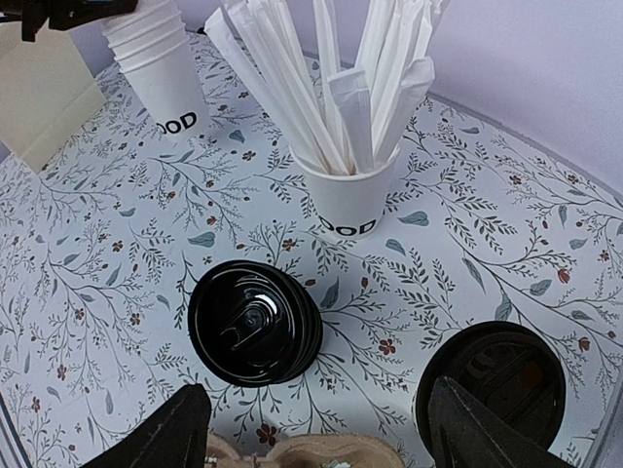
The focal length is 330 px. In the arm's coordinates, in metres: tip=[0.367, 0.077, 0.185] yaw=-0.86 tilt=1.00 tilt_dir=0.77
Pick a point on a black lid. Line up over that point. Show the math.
Black lid: pixel (254, 319)
Going straight down, the gripper lands at: (338, 410)
Offset right in the image ≈ -0.055 m
Offset up in the image ≈ 0.065 m
Image right, in the arm's axes = (cos(yaw), sin(yaw)) = (cos(-0.86), sin(-0.86)) = (0.652, -0.758)
Image up, in the arm's axes = (-sin(yaw), cos(yaw)) = (0.758, 0.652)
Move = offset right × image right + offset up × image up = -0.055 × (0.652, -0.758) + 0.065 × (0.758, 0.652) = (0.013, 0.084) m
Target = tip + move = (0.367, 0.077) + (0.013, 0.084) = (0.380, 0.161) m
Length of the move = √(0.013² + 0.084²) = 0.085 m
Lined up already (within 0.02 m)? 0.085 ≥ 0.02, so no
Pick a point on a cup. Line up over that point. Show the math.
Cup: pixel (348, 202)
Going straight down, the gripper lands at: (338, 410)
Offset right in the image ≈ 0.019 m
Offset up in the image ≈ 0.150 m
Image right, in the arm's axes = (cos(yaw), sin(yaw)) = (cos(-0.86), sin(-0.86)) = (0.652, -0.758)
Image up, in the arm's axes = (-sin(yaw), cos(yaw)) = (0.758, 0.652)
Move = offset right × image right + offset up × image up = 0.019 × (0.652, -0.758) + 0.150 × (0.758, 0.652) = (0.126, 0.083) m
Target = tip + move = (0.367, 0.077) + (0.126, 0.083) = (0.493, 0.160) m
Length of the move = √(0.126² + 0.083²) = 0.151 m
Lined up already (within 0.02 m)? 0.151 ≥ 0.02, so no
